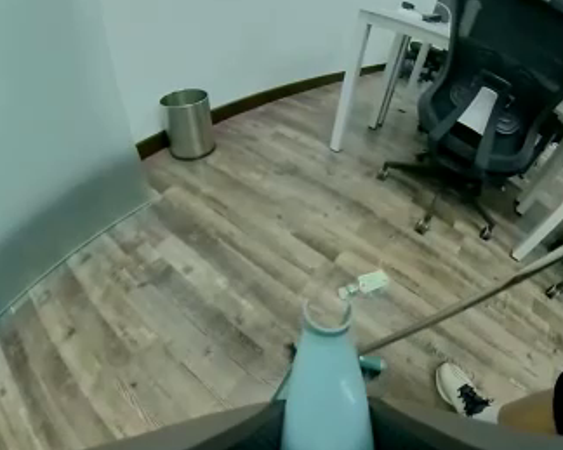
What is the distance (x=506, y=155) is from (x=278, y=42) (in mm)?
1516

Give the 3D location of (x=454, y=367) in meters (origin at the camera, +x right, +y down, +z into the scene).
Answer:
(0.524, 0.425, 0.608)

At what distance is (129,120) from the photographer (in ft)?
3.985

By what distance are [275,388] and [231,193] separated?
82.1cm

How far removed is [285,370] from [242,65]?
1.651m

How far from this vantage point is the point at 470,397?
0.514 metres

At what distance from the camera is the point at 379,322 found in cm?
76.9

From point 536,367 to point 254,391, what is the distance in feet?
3.457

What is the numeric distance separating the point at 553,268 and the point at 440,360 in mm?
1033

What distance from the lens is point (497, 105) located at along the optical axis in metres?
0.678

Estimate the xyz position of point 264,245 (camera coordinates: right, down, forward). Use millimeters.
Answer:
(-63, 77, 978)

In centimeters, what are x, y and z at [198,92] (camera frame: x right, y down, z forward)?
(-42.3, -67.2, 129.1)

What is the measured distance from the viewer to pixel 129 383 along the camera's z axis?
2.047ft

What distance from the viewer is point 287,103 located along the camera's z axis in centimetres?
189.8

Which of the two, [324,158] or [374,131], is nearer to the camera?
[324,158]

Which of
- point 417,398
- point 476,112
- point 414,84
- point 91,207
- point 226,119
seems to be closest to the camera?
point 417,398

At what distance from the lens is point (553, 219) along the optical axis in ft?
2.538

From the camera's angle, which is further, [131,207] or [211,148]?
[211,148]

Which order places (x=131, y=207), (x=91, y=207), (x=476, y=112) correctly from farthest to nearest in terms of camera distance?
(x=131, y=207) → (x=91, y=207) → (x=476, y=112)

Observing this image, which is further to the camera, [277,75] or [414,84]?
[414,84]

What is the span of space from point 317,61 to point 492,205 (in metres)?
1.681

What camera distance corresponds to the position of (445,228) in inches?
43.22

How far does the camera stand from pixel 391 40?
2.503 metres
